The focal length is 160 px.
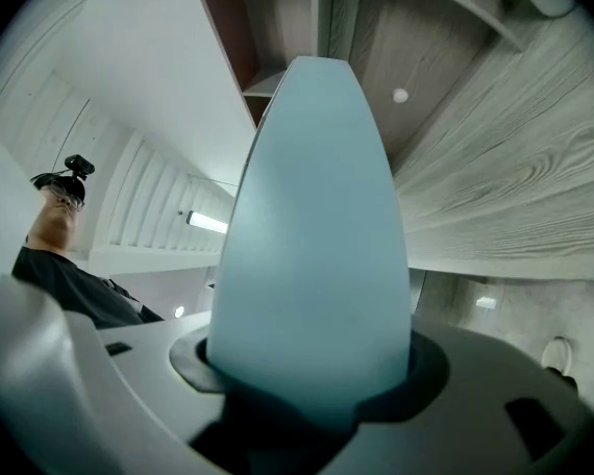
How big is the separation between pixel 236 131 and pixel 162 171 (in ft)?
4.995

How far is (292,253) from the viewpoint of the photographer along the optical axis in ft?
0.208

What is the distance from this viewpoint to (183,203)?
201.0 cm

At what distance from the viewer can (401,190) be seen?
0.460m

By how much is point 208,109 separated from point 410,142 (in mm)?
925

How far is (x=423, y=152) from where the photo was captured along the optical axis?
0.350 meters

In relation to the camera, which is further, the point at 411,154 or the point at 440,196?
the point at 411,154

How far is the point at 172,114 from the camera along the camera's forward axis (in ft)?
2.142

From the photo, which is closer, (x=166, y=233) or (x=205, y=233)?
(x=166, y=233)

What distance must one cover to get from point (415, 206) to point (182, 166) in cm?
226.2

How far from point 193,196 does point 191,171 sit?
0.503 m

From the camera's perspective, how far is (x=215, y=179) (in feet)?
5.987

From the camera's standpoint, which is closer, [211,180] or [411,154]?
[411,154]

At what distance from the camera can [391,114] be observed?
376mm

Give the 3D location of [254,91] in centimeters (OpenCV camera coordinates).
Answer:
(-12.1, -40.3, 33.0)

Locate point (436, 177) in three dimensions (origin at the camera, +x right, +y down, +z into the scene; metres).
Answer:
(0.344, -0.145, 0.295)

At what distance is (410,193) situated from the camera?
0.406 m

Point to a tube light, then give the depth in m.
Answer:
[208,223], 2.155 m
